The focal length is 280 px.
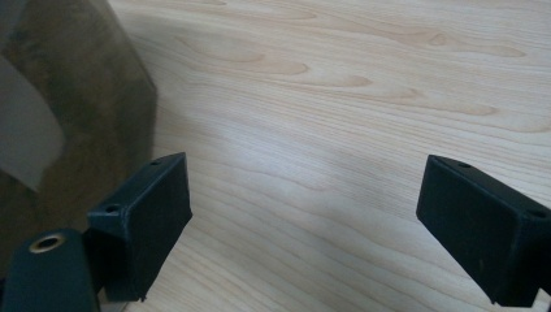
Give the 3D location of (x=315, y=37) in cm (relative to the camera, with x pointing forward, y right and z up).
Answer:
(24.7, 3.5, 10.4)

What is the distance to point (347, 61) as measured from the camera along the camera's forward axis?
22.7cm

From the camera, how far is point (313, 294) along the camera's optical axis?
0.153m

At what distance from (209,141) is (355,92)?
4.50 inches

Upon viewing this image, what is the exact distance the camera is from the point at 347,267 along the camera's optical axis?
0.512ft

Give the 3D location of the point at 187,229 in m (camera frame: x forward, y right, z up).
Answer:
(0.180, -0.056, -0.047)

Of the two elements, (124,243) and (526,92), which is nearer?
(124,243)

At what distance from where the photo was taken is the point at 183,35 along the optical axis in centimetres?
27.5

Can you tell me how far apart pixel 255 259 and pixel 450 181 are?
11.6 cm

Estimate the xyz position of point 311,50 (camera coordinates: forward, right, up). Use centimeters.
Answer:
(23.9, 3.1, 9.0)

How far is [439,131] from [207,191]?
0.160 m

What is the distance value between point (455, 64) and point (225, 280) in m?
0.221

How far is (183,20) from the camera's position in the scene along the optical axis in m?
0.287

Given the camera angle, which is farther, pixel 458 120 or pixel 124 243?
pixel 458 120

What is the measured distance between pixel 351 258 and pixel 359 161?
0.061 metres

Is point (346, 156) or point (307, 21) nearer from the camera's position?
point (346, 156)

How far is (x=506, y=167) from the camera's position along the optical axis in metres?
0.169

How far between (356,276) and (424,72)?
15.6 cm

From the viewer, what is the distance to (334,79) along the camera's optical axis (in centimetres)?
22.0

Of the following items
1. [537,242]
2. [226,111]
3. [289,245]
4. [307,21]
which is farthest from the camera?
[307,21]

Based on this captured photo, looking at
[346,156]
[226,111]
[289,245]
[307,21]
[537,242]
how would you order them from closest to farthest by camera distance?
[537,242] → [289,245] → [346,156] → [226,111] → [307,21]

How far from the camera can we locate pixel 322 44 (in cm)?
24.1

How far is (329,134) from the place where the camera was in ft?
0.649
